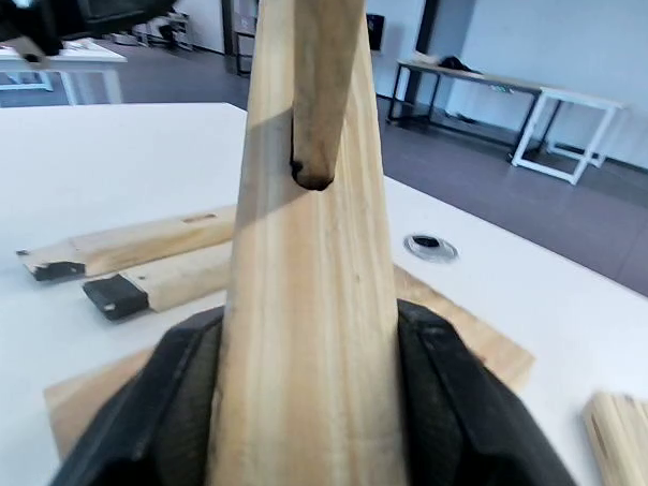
Can you tell if point <69, 278> is closer to the camera than point <393, 393>? Yes or no? -> No.
depth from camera for the leg at <327, 91> -> 0.064 m.
Between point <591, 402> and point <342, 317>, what's closest to the camera? -> Point <342, 317>.
Are the camera and point <399, 321> separated by more than 0.16 m? Yes or no? -> No.
What distance separates point <362, 343> from the camera? -> 0.072 m.
Find the distance between point <297, 146> and the camera. -> 0.080 m.
Q: distance between the leg at <327, 91> and point <69, 278>? -> 0.257 m.
